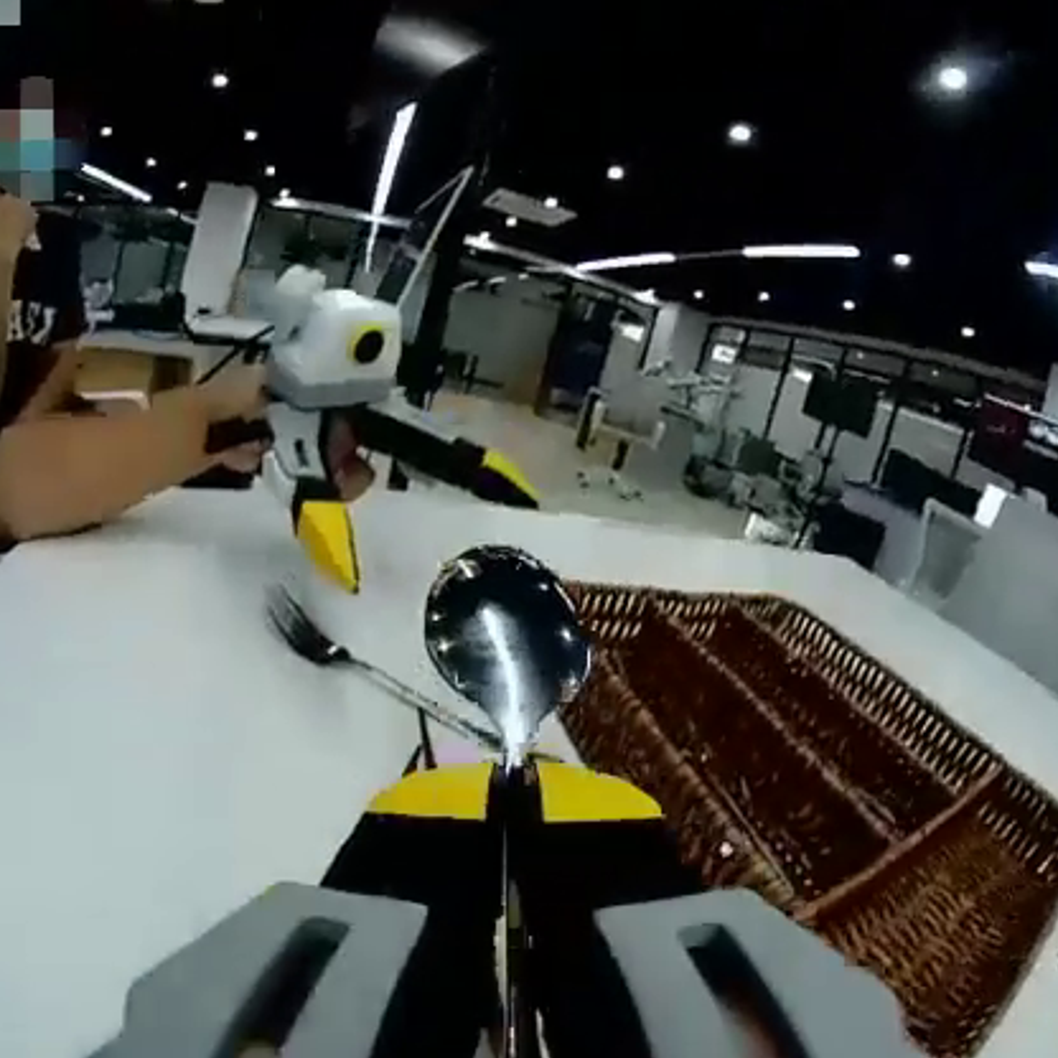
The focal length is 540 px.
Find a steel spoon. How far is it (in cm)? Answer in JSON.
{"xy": [504, 629], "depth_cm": 13.6}
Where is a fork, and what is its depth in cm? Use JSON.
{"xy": [364, 667], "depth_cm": 28.8}
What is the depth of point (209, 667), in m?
0.250
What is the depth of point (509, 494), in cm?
35.1
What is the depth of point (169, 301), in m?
1.818
